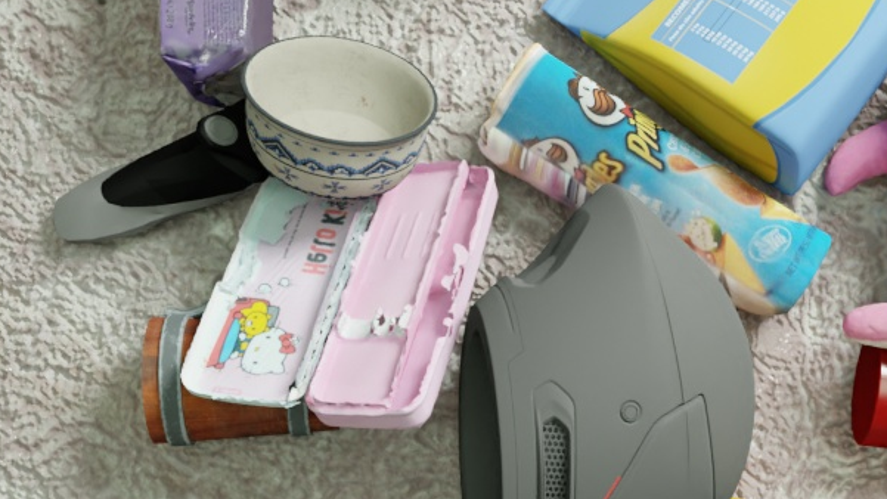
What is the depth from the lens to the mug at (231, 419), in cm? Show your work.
Edges: (146, 427), (334, 428)
Real size across the view ≈ 11.8 cm
Size in pixels = √((334 - 146)² + (428 - 427)²) = 188 px
Focal length ≈ 1350 px
Distance = focal length · real size / size in pixels = 1350 · 11.8 / 188 = 84.7 cm
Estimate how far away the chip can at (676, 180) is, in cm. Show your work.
Edges: (498, 91), (808, 287)
Real size across the view ≈ 23.5 cm
Size in pixels = √((808 - 498)² + (287 - 91)²) = 367 px
Distance = focal length · real size / size in pixels = 1350 · 23.5 / 367 = 86.4 cm
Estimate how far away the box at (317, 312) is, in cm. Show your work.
Edges: (181, 338), (459, 338)
Real size across the view ≈ 17.0 cm
Size in pixels = 459 - 181 = 278 px
Distance = focal length · real size / size in pixels = 1350 · 17.0 / 278 = 82.6 cm
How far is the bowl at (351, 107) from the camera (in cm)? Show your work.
Edges: (243, 105), (437, 105)
Real size across the view ≈ 11.8 cm
Size in pixels = 437 - 243 = 194 px
Distance = focal length · real size / size in pixels = 1350 · 11.8 / 194 = 82.1 cm
